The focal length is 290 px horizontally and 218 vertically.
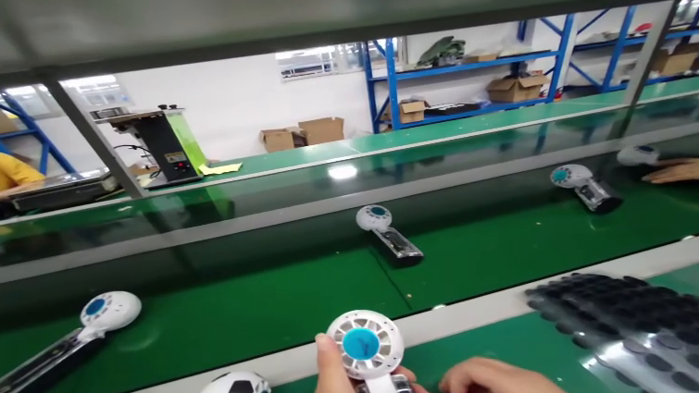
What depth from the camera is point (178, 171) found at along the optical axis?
1.009 meters

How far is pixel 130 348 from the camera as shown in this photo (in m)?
0.355

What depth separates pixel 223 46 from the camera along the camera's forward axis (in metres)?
0.901

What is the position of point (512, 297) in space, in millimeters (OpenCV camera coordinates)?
(200, 165, 366)

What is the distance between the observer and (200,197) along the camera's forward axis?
1077 millimetres

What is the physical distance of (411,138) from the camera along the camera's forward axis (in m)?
2.886

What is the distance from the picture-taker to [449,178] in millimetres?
737

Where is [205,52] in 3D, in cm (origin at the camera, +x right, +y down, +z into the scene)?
(-43.2, -57.0, 86.5)

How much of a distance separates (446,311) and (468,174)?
1.619ft

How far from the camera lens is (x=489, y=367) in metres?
0.230

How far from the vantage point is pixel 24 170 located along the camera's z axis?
3.826 ft

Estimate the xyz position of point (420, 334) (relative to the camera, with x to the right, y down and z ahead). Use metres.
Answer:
(0.080, 0.209, 0.329)

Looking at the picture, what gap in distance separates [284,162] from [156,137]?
1.564 ft

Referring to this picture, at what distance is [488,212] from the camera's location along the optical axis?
1.934 ft

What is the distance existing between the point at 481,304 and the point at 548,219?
0.296 meters

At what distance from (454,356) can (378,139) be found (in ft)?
9.763
